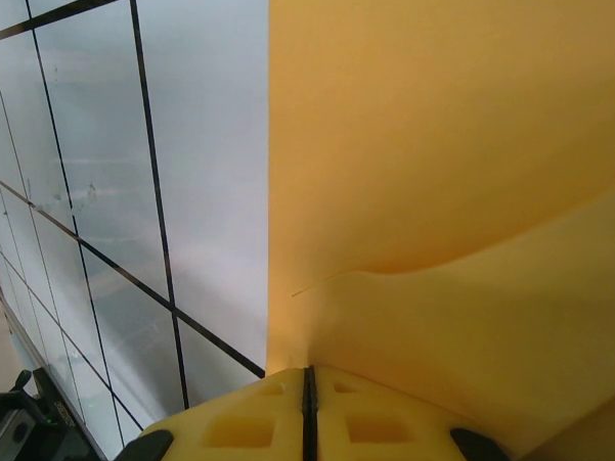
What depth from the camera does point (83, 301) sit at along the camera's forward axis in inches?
9.22

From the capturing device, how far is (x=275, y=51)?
0.255 ft

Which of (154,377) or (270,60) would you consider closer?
(270,60)

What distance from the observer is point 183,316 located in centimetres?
13.8

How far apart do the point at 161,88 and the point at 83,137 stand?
7.4 cm

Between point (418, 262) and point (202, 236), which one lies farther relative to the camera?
point (202, 236)

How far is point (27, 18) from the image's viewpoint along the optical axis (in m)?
0.177

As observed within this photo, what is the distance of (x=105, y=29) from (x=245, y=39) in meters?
0.071

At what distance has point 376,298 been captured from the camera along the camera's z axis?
0.075m

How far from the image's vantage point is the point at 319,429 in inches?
2.52

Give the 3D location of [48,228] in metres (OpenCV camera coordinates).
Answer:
(-0.163, -0.001, 0.250)

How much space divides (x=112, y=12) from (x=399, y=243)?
112 mm

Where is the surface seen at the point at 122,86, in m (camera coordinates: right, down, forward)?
(-0.059, -0.046, 0.128)

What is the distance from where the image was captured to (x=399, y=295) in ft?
0.236

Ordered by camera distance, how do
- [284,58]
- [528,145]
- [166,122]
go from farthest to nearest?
[166,122] → [284,58] → [528,145]

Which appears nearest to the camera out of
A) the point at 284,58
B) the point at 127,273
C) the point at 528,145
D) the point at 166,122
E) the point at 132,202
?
the point at 528,145

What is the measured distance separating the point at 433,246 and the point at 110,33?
0.119 meters

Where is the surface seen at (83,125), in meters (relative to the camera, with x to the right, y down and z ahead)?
(-0.090, -0.042, 0.161)

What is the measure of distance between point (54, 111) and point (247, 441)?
0.587ft

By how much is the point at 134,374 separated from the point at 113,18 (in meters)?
0.160

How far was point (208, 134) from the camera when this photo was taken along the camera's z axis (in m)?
0.100

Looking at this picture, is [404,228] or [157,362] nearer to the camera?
[404,228]

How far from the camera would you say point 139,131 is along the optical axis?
127 millimetres
